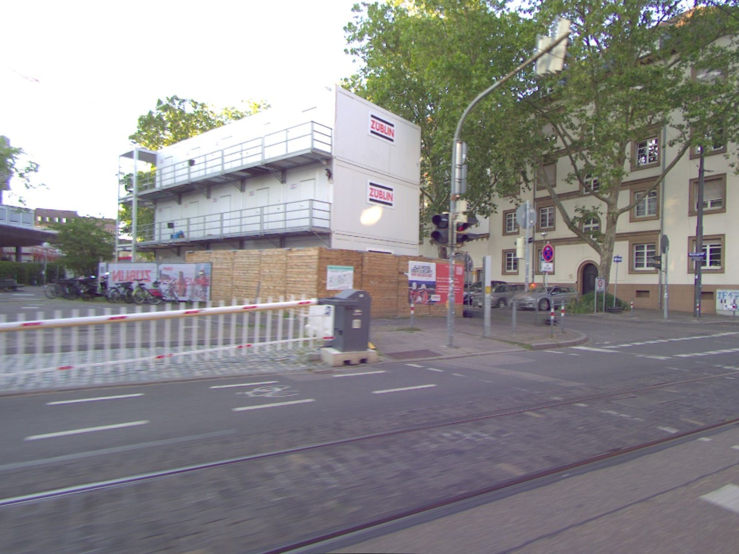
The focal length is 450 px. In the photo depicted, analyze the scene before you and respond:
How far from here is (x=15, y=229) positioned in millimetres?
43233

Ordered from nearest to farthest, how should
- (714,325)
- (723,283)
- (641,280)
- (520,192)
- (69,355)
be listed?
(69,355)
(714,325)
(723,283)
(641,280)
(520,192)

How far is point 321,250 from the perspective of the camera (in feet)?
52.6

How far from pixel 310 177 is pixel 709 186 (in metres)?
22.5

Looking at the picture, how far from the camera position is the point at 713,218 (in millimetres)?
25024

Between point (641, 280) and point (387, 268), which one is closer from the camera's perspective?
point (387, 268)

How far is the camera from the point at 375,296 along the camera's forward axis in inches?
701

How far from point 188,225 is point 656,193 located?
89.8ft

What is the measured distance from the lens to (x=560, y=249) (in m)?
33.3

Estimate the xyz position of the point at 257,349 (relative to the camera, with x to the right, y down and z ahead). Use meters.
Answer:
(-2.40, 1.49, 9.71)

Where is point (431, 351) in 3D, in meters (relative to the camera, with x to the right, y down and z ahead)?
(1.42, 1.64, 10.48)

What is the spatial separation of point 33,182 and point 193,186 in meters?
17.3

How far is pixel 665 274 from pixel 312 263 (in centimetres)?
2256

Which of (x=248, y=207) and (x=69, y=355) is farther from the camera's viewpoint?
(x=248, y=207)

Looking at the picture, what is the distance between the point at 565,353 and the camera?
1010 centimetres

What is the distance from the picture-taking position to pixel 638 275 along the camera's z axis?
93.3 feet

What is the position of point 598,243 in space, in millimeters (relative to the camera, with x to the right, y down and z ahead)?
(13043, -1836, 25954)

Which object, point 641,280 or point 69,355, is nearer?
point 69,355

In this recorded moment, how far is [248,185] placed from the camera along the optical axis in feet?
69.8

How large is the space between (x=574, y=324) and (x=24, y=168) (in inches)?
1398

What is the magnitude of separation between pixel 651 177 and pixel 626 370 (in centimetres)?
2489

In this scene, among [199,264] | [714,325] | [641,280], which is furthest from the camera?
[641,280]

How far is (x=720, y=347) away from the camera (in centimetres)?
1138
